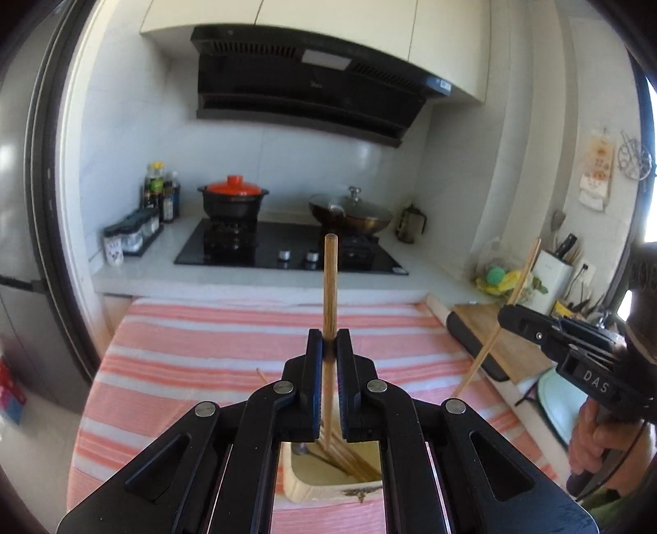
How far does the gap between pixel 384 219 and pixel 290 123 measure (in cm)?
53.4

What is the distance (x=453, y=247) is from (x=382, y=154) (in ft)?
1.785

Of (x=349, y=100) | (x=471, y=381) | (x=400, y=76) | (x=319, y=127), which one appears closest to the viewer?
(x=471, y=381)

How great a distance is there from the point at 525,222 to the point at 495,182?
8.16 inches

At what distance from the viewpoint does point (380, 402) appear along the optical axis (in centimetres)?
7.2

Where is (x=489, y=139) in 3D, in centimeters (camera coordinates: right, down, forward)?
(61.8, -50.0, 71.4)

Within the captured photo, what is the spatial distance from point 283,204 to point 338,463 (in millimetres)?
1025

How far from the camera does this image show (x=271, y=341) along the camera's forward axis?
1.717 feet

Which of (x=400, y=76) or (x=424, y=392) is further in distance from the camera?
(x=400, y=76)

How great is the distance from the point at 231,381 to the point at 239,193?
55.0 cm

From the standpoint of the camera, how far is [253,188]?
766 mm

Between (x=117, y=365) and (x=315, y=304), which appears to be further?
(x=315, y=304)

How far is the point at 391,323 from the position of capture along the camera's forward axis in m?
0.659

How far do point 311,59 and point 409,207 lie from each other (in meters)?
0.786

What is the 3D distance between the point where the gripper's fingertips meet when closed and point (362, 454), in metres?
0.273

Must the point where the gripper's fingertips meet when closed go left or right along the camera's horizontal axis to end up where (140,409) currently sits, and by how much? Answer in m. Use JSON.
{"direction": "left", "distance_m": 0.308}

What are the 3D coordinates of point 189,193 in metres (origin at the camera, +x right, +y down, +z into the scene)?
(-0.596, -0.346, 0.958)

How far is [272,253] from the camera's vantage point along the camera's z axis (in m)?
0.780

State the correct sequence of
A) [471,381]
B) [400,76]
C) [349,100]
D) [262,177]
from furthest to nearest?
[262,177] > [349,100] > [400,76] > [471,381]

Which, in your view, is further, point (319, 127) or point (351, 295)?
point (319, 127)

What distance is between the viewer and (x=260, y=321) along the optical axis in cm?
57.1

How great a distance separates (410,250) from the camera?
43.31 inches

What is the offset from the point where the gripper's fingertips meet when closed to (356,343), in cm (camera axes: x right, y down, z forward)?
(7.1, 13.0, 43.9)

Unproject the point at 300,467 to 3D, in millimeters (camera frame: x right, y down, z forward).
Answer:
(-33, 253, 257)

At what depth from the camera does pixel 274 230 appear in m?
0.964

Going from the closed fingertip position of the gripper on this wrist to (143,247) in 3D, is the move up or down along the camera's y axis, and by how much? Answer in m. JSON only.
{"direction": "up", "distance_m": 0.113}

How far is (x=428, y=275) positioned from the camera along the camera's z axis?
881 mm
